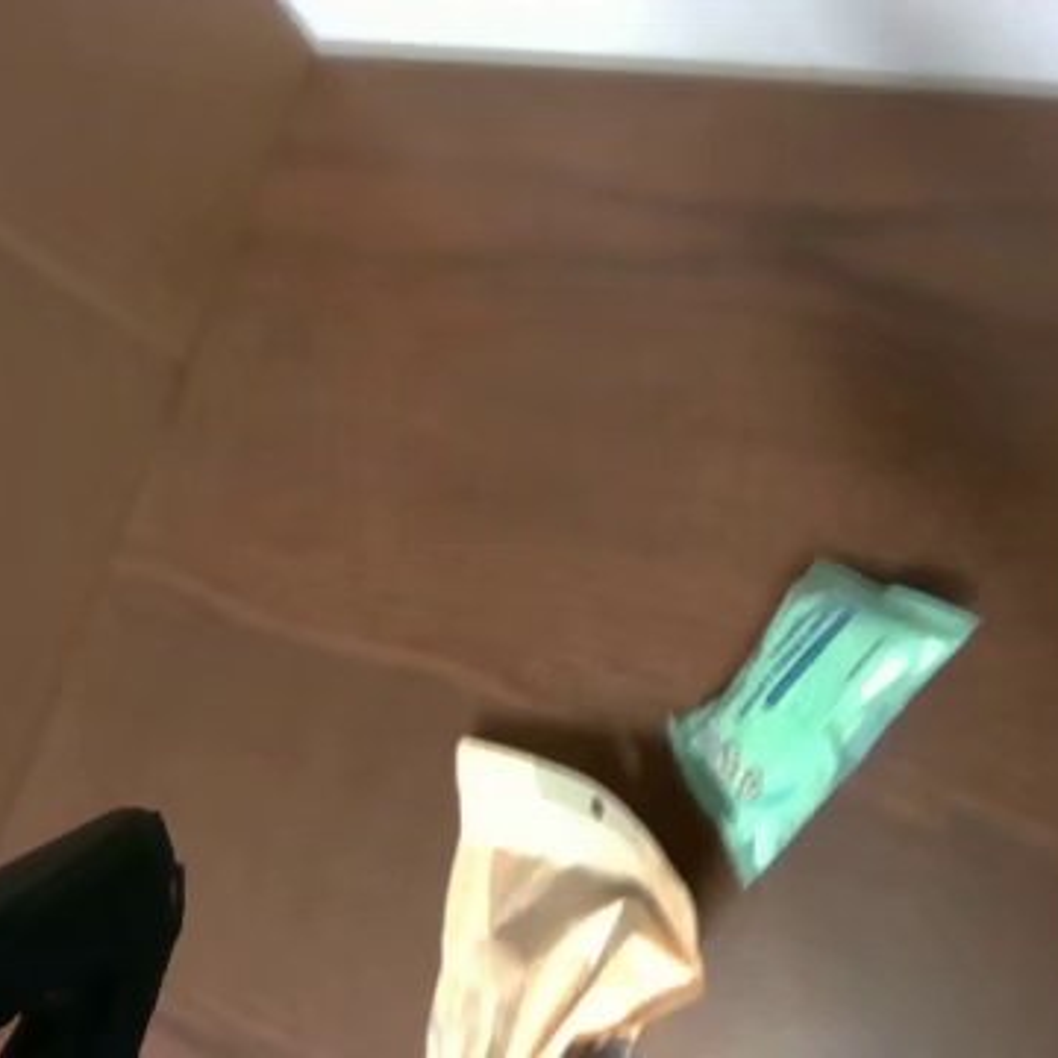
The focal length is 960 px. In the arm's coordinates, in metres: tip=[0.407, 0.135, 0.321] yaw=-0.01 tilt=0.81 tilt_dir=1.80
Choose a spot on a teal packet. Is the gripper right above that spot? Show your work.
Teal packet: at (865, 636)
Where the gripper would land: (813, 860)
Error right in the picture ≈ 0.027 m
Error up in the picture ≈ 0.083 m
Picture right, in the arm's axes = (cos(yaw), sin(yaw)) = (cos(-0.01), sin(-0.01)) = (1.000, -0.010)
Picture up, in the arm's axes = (-sin(yaw), cos(yaw)) = (0.010, 1.000)
Move = error right * picture right + error up * picture up = 0.027 * (1.000, -0.010) + 0.083 * (0.010, 1.000) = (0.028, 0.083) m
Target = tip + move = (0.407, 0.135) + (0.028, 0.083) = (0.435, 0.218) m
Distance to move = sqrt(0.028^2 + 0.083^2) = 0.088 m
Lined up (within 0.02 m)? 0.088 >= 0.02, so no
